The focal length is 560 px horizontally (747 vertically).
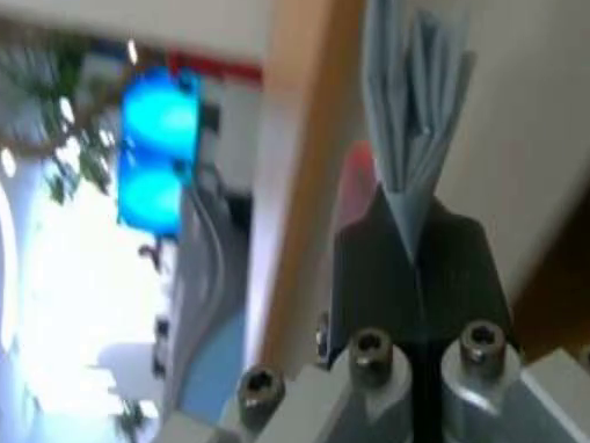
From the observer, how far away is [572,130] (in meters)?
0.281

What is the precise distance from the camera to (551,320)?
0.582m

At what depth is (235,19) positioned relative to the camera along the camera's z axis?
668 mm

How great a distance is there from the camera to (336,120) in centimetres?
25.2

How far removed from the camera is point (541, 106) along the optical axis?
0.269 m

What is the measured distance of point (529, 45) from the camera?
0.244 m
